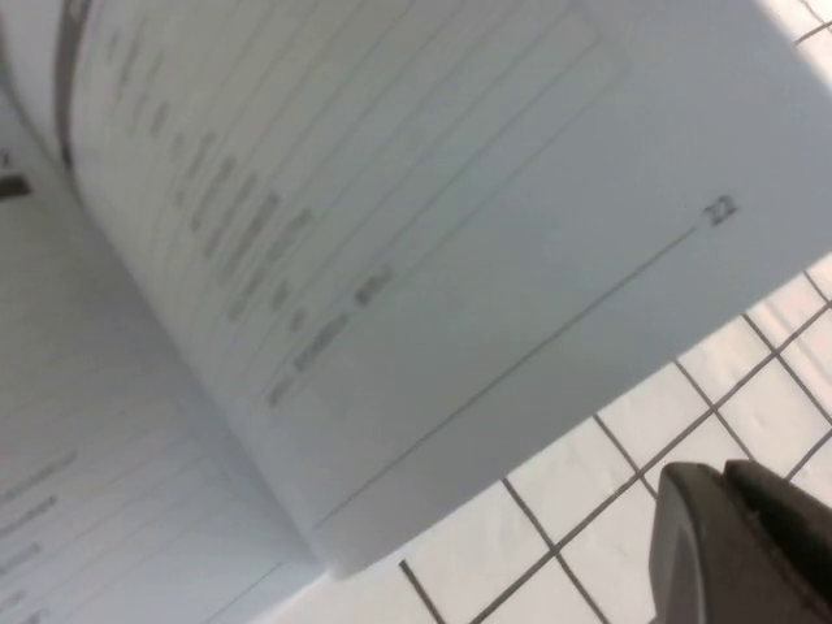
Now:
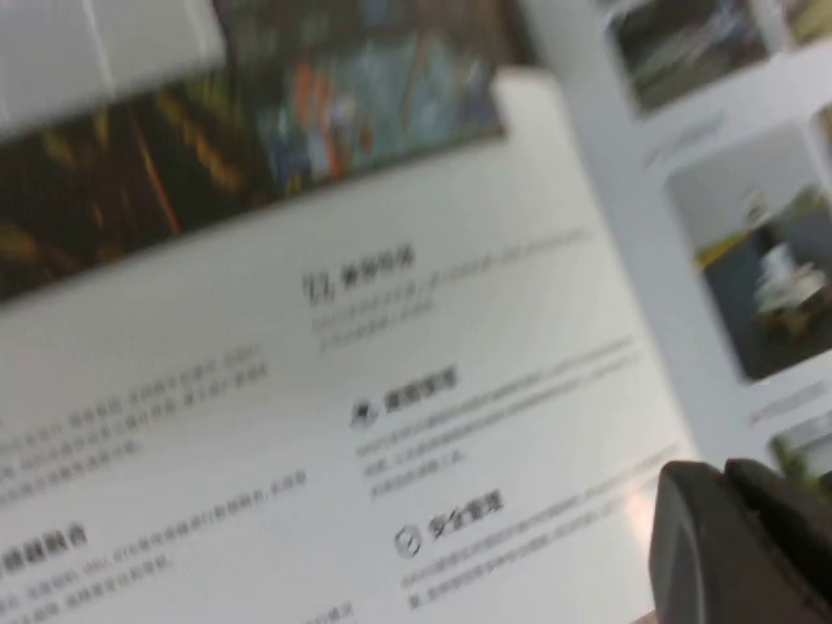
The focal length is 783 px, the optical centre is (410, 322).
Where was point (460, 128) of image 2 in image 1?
out of view
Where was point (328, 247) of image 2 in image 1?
out of view
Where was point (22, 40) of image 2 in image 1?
out of view
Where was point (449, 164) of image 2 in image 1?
out of view
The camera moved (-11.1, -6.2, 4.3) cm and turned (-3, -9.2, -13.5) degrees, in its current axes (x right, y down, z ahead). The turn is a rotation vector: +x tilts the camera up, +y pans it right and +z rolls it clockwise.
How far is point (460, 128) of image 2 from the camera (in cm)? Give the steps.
Same point in image 1: out of view, so can't triangulate
Depth by eye ≈ 23.1 cm
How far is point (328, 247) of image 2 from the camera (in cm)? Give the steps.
Same point in image 1: out of view, so can't triangulate
Depth by eye ≈ 21.3 cm
